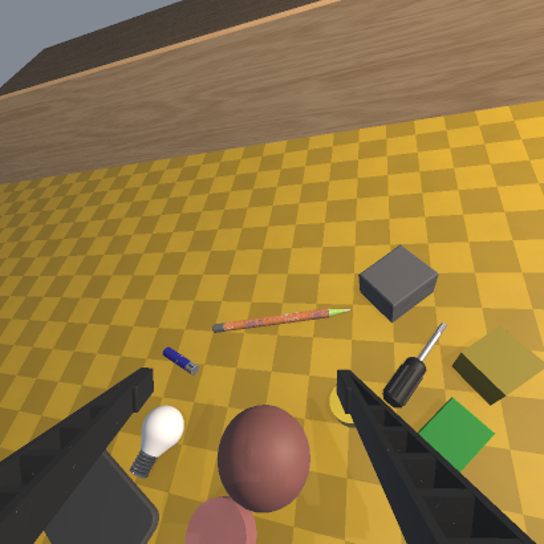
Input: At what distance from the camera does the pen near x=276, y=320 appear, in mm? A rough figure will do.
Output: 304
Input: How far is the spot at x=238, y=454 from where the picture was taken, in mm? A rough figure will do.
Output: 195
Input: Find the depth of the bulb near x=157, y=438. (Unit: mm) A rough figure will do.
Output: 250
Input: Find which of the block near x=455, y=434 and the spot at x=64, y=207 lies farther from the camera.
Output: spot at x=64, y=207
